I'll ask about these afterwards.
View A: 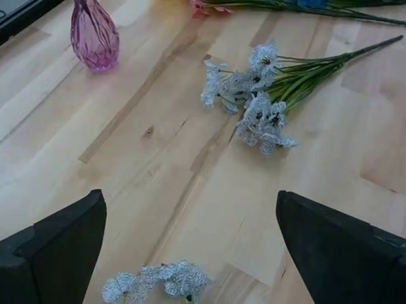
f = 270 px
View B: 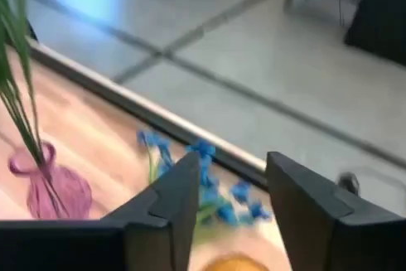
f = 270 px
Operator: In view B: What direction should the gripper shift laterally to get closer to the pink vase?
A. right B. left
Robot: B
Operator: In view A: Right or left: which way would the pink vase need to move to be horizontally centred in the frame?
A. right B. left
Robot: A
